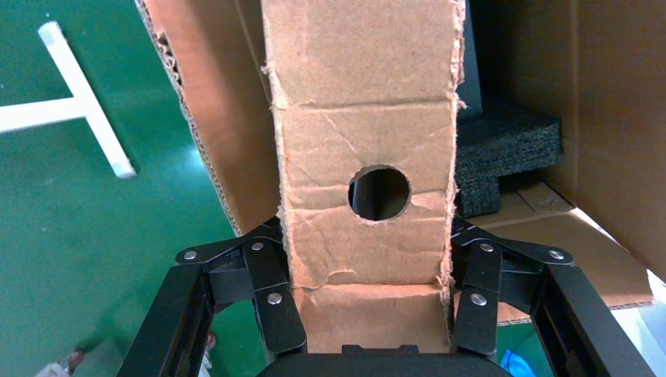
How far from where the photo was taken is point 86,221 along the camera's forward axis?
1.543 m

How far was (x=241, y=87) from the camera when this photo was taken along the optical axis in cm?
28.9

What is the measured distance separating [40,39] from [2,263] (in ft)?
4.149

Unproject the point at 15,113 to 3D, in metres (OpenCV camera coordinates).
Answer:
(-0.962, -0.240, 1.024)

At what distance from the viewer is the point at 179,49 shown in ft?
0.698

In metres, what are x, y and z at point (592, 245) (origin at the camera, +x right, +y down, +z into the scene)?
(0.227, 0.046, 0.297)

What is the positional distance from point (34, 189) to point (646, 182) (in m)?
1.982

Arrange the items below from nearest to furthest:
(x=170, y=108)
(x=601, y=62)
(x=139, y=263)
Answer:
(x=601, y=62) → (x=170, y=108) → (x=139, y=263)

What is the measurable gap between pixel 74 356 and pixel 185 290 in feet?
8.358

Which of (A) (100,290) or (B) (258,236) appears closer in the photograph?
(B) (258,236)

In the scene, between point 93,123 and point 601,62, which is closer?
point 601,62

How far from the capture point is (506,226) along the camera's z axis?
1.181 ft

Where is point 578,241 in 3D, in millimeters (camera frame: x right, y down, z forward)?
(222, 44, 307)

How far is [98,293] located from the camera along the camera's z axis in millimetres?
1767

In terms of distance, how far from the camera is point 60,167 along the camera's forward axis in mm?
1417

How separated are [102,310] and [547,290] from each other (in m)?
2.250

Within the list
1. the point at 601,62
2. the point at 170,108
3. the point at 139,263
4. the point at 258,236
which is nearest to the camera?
the point at 258,236

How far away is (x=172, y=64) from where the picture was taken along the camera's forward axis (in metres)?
0.201

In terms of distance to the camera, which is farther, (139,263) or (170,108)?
(139,263)

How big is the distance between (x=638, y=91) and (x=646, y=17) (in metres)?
0.047

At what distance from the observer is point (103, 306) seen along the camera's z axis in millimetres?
1811

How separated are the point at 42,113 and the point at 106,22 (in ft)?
1.197

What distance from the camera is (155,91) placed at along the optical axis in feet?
4.020
